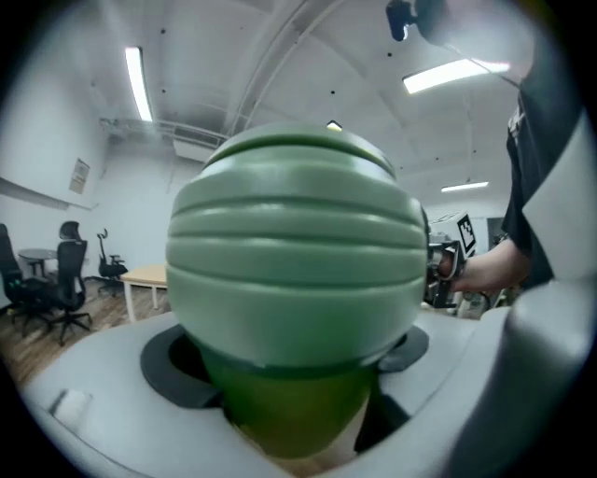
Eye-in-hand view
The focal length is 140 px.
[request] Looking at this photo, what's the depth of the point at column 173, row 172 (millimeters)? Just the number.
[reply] 2405
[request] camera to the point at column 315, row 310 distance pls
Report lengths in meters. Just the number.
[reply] 0.088
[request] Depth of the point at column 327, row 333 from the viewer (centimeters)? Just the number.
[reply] 9.0
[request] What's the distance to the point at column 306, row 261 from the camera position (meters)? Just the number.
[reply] 0.091
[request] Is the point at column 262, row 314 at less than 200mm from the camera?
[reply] Yes
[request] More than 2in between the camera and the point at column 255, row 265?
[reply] Yes
